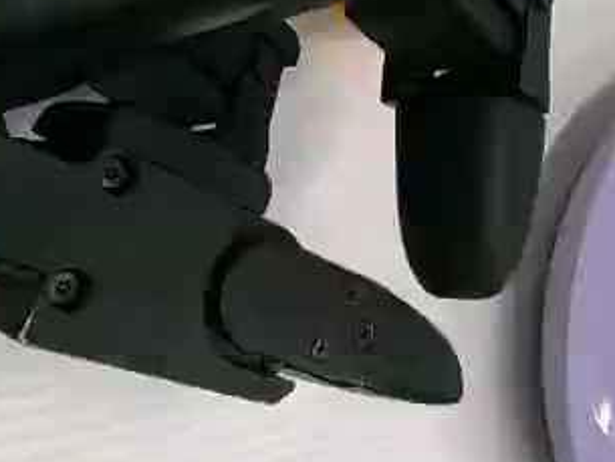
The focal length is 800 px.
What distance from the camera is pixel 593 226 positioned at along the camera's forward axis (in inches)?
10.33

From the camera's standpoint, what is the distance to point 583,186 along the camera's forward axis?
0.245 metres

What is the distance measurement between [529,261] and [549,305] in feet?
0.055

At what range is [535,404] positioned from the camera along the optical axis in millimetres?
257

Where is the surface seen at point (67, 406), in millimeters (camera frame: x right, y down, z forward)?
(-50, 37, 182)

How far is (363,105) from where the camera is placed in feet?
0.708

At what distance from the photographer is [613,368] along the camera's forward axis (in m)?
0.276

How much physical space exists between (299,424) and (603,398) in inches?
4.82

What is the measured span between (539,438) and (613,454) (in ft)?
0.130

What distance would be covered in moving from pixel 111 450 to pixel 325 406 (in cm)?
5.5

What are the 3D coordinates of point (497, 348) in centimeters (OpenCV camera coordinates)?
(5.9, 3.7, 24.7)

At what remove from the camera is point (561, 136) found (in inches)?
10.06

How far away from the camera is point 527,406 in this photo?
256 mm

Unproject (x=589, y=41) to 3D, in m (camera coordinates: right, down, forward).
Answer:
(0.097, -0.065, 0.260)

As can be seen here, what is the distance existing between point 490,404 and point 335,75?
0.114 meters

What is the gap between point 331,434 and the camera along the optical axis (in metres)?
0.217

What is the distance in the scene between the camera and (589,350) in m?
0.267

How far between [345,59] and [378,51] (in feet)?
0.038
